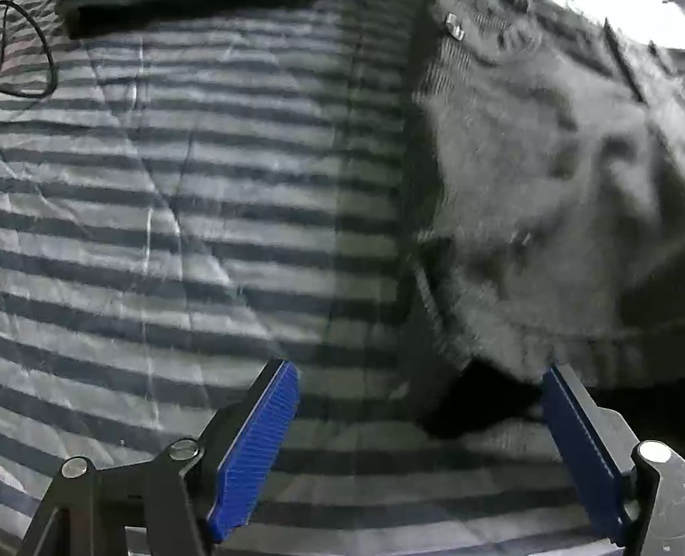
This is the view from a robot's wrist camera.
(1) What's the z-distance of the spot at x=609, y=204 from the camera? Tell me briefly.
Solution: 20.4 centimetres, roughly.
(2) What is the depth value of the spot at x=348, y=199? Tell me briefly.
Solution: Somewhere near 19.7 centimetres.
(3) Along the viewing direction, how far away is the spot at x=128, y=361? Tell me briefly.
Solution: Close to 15.4 centimetres.
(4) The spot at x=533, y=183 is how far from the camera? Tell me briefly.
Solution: Looks like 21.0 centimetres.
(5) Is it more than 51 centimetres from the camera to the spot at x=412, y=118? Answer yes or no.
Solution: no
